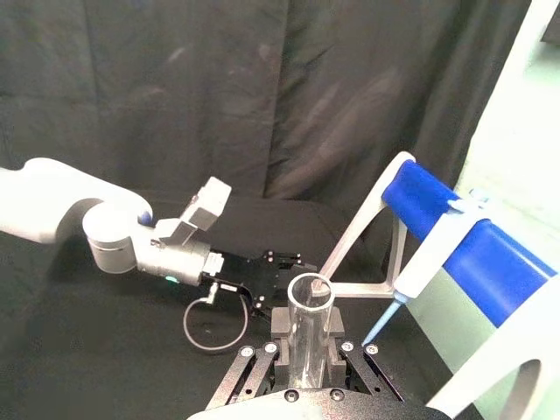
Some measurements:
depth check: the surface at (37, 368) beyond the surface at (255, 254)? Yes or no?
No
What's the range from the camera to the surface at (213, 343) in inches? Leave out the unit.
19
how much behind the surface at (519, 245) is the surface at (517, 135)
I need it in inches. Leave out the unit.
16
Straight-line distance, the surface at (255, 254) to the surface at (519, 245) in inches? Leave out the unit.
18
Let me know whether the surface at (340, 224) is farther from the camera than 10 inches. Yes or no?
Yes
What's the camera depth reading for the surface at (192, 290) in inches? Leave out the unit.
22
